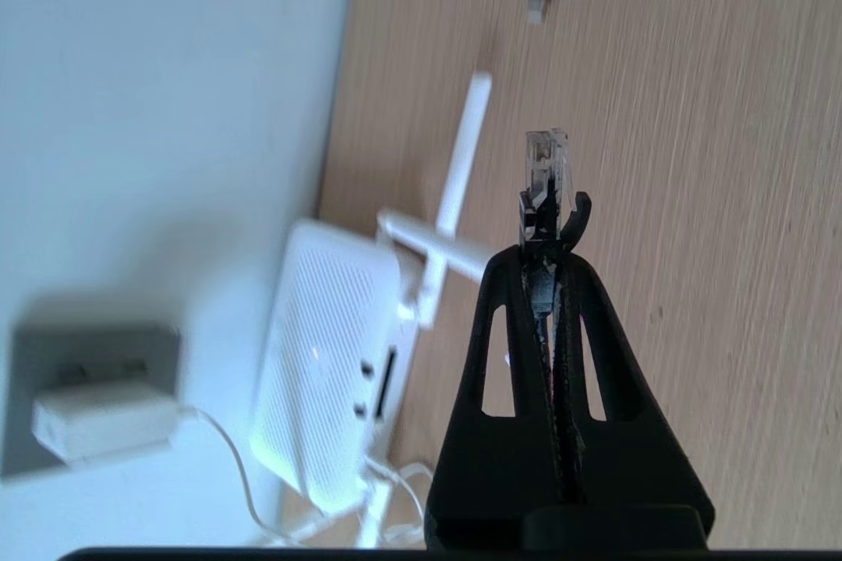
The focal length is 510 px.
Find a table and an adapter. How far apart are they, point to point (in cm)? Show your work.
Table: at (775, 273), depth ~ 26.2 cm
Adapter: at (99, 425), depth ~ 29.4 cm
Offset across the image ~ 38.8 cm
Depth offset = 29.4 - 26.2 = 3.2 cm
Straight-line distance = sqrt(offset across the image**2 + depth offset**2) = sqrt(38.8**2 + 3.2**2) = 38.9 cm
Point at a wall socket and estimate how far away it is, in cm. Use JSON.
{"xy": [40, 359], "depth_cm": 29.7}
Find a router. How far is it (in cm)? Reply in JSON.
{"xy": [327, 390], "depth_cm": 37.8}
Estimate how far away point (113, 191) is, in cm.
31.7
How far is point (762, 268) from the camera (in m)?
0.265
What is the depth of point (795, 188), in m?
0.258
